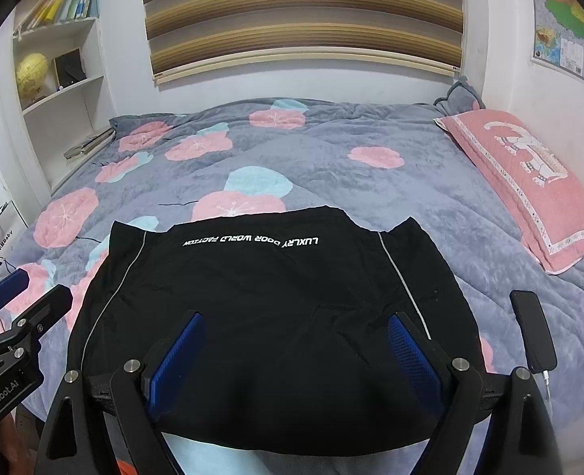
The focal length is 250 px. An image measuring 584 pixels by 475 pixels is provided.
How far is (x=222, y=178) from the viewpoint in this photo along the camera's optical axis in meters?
0.59

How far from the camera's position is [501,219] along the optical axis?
17.03 inches

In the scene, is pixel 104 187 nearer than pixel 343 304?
No

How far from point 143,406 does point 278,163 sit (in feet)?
2.08

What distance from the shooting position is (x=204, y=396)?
0.17 meters

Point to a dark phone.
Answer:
[534, 332]

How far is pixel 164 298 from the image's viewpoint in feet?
0.82

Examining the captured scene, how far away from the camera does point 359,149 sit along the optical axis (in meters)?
0.68

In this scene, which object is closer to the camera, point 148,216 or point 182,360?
point 182,360

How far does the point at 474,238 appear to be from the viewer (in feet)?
1.29

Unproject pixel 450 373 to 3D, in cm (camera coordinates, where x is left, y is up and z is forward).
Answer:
(-5.4, -4.6, 6.2)

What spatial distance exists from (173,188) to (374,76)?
3.018ft

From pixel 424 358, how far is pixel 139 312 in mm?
284

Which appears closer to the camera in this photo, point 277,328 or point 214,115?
point 277,328

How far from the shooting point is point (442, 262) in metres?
0.28

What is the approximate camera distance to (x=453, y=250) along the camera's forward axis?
14.84 inches

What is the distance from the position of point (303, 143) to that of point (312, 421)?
2.339 ft

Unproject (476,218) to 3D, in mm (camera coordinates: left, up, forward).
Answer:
(-409, 46, 438)
